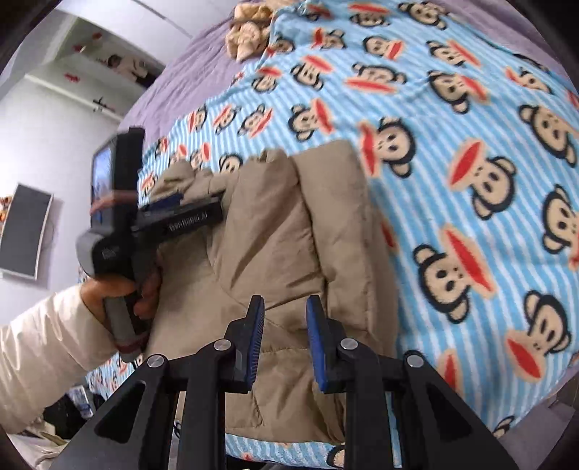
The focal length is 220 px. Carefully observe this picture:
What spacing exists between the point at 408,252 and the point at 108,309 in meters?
0.29

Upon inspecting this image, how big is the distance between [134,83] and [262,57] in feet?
11.37

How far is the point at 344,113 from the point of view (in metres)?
0.25

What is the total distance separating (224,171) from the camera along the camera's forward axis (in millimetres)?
351

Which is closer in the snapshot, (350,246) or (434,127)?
(350,246)

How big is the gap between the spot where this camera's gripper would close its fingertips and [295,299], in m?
0.03

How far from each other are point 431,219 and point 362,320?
0.12 meters

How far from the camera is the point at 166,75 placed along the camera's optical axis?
84.9 cm

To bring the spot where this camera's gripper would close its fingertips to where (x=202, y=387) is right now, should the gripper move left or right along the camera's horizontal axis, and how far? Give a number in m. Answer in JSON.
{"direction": "left", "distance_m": 0.026}

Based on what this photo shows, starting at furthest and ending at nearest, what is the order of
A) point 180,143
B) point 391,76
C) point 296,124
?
point 180,143 > point 296,124 > point 391,76

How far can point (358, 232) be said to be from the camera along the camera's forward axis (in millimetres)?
145

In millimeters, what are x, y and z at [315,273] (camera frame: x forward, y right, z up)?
(158, 22, -19)

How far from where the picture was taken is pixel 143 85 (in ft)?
7.68

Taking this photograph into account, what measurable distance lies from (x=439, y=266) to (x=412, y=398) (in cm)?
15.5

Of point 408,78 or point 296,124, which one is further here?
point 296,124

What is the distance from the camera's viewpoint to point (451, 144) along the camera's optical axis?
0.16 meters

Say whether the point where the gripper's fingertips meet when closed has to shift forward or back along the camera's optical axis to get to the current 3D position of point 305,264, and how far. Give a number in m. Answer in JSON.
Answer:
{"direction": "forward", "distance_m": 0.029}

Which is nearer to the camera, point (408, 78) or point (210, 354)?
point (210, 354)

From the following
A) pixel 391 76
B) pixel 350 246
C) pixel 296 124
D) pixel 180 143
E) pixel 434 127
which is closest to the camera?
pixel 350 246

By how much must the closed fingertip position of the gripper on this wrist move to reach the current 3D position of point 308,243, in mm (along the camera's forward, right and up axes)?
(34, 17, 39)

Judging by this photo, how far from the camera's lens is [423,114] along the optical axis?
178 mm

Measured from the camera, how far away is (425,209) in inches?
6.98

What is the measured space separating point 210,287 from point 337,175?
0.14 meters

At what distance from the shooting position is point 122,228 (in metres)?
0.14

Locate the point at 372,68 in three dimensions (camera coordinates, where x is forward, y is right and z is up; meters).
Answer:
(0.219, 0.126, 0.252)

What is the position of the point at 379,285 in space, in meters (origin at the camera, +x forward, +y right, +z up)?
(0.144, 0.067, -0.027)

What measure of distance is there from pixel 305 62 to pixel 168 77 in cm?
101.8
